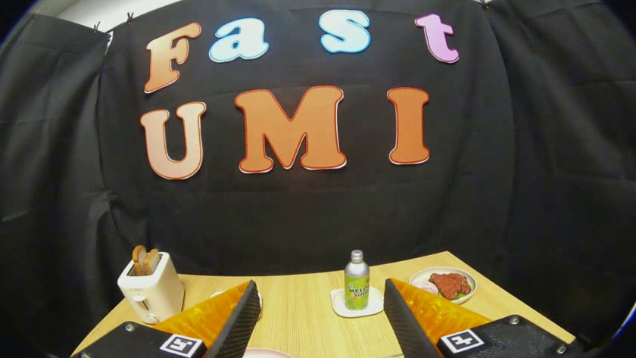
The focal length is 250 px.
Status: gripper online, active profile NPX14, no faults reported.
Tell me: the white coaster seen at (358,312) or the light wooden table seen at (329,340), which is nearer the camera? the light wooden table
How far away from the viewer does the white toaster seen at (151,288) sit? 15.7in
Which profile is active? NPX14
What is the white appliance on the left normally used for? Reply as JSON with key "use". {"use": "toasting bread"}
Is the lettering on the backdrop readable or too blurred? Readable
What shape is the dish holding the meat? Round
